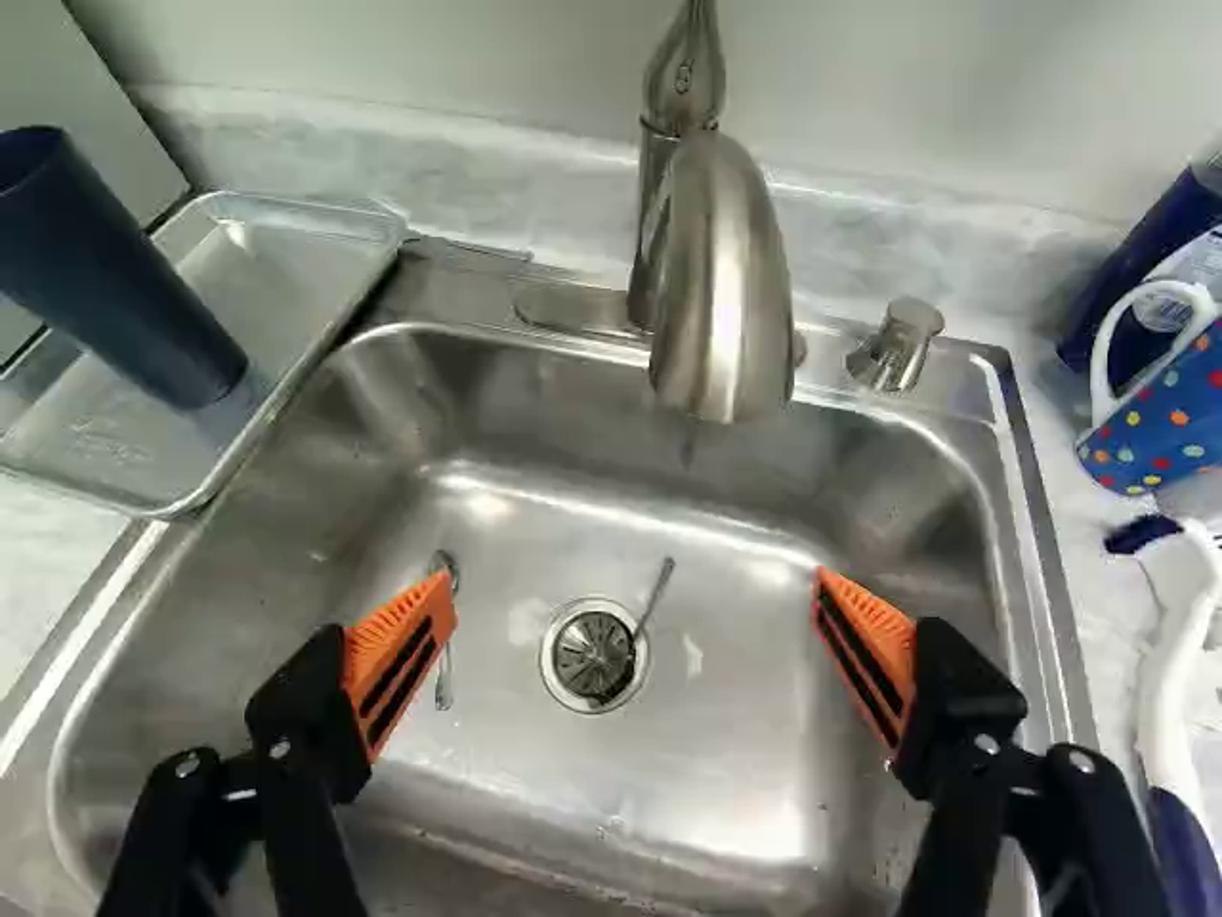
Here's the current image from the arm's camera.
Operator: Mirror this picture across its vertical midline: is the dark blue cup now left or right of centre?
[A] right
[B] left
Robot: [A] right
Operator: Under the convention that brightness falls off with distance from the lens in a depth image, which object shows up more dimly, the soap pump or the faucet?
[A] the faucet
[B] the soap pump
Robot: [B] the soap pump
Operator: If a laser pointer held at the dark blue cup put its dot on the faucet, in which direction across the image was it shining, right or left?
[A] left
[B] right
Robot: [B] right
